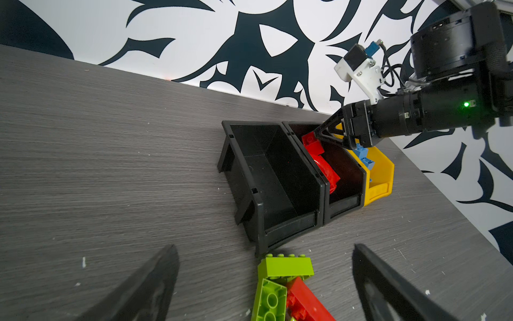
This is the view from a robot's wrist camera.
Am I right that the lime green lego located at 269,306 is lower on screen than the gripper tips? Yes
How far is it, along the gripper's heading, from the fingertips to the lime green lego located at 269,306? 4 cm
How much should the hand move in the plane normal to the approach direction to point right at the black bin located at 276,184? Right: 3 cm; down: 11 cm
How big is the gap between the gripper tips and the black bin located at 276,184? 25 cm
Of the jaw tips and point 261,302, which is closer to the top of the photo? The jaw tips
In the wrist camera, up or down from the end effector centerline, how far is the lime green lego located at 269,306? Down: 14 cm
